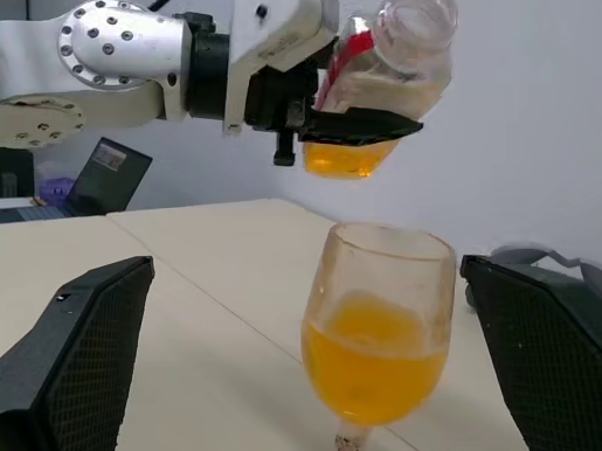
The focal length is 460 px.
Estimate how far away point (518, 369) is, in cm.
8.0
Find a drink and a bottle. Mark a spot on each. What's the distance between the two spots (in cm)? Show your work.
Drink: pixel (373, 366), depth ≈ 18.7 cm
Bottle: pixel (391, 66), depth ≈ 21.6 cm
Difference across the image ≈ 13.4 cm
Depth difference = 21.6 − 18.7 = 2.9 cm
Straight-line distance = √(difference across the image² + depth difference²) = √(13.4² + 2.9²) = 13.7 cm
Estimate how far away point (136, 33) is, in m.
0.225
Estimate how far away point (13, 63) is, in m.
0.215
